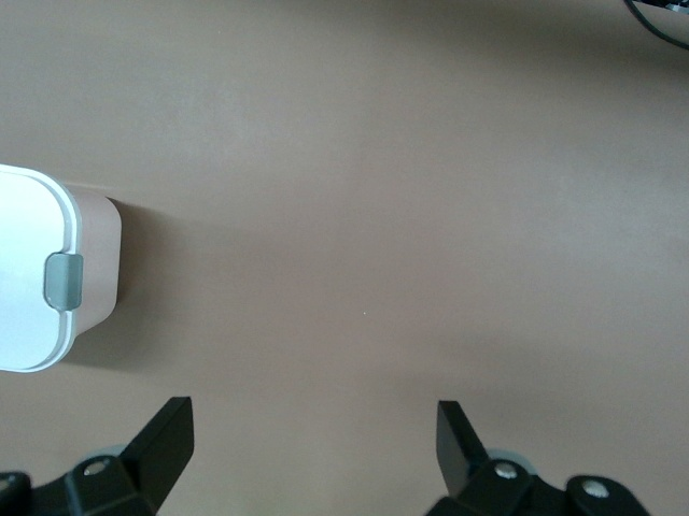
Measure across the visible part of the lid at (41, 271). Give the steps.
Actual span ≈ 22.7 cm
Opposite edges: (41, 173), (41, 368)
Span in the image = 368 − 173 = 195 px
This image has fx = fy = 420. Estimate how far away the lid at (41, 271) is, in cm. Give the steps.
Depth = focal length × actual span ÷ span in the image = 420 × 22.7 ÷ 195 = 48.9 cm
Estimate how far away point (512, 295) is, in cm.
60.6
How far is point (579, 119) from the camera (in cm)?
57.6
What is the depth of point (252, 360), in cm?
63.0
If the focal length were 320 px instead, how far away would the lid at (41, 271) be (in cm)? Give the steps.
Depth = focal length × actual span ÷ span in the image = 320 × 22.7 ÷ 195 = 37.3 cm
